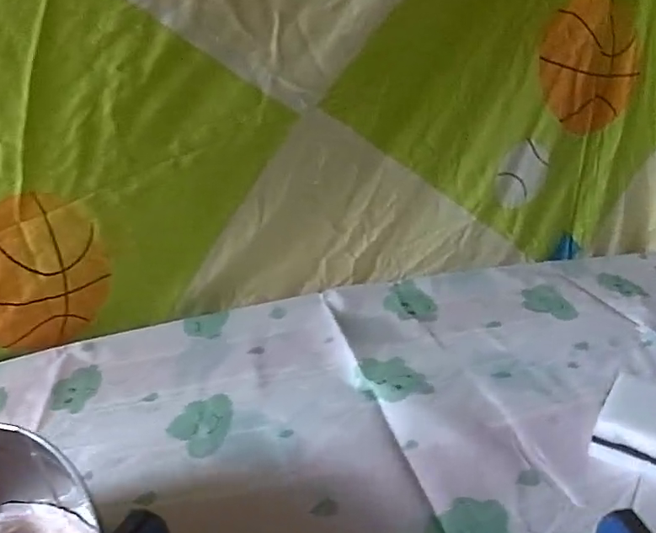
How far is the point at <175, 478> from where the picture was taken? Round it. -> Around 26 centimetres
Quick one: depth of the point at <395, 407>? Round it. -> Around 30 centimetres
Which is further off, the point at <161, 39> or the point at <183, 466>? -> The point at <161, 39>
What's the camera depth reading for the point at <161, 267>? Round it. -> Around 43 centimetres
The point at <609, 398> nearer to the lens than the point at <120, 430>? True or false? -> True
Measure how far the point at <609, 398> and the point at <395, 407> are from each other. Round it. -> Around 13 centimetres
